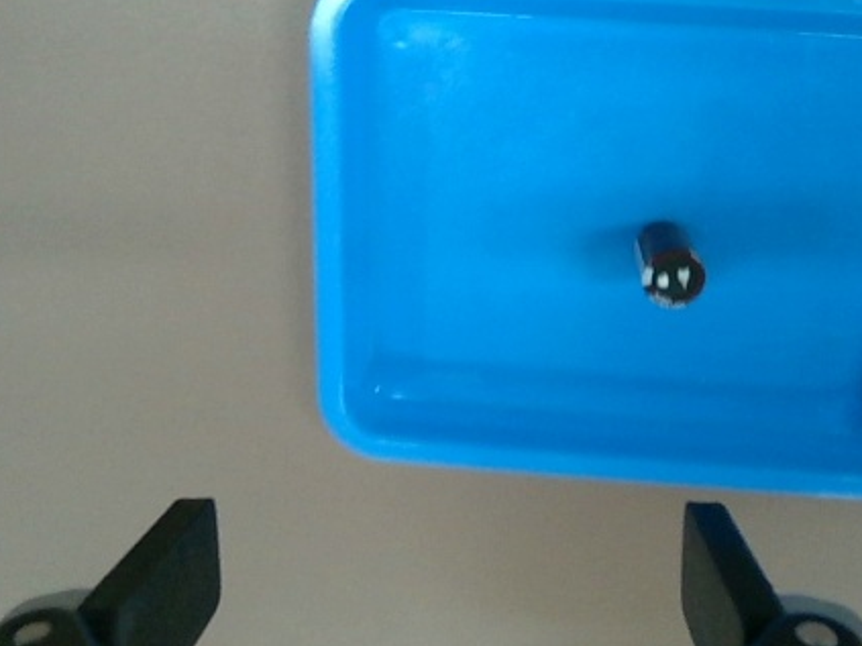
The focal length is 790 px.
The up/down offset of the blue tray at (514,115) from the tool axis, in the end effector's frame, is 10.8 centimetres up.
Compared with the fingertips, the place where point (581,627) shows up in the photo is lower.
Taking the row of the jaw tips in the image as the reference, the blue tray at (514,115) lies above it.
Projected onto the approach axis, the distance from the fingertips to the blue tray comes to 25.0 centimetres.
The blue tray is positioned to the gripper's right.
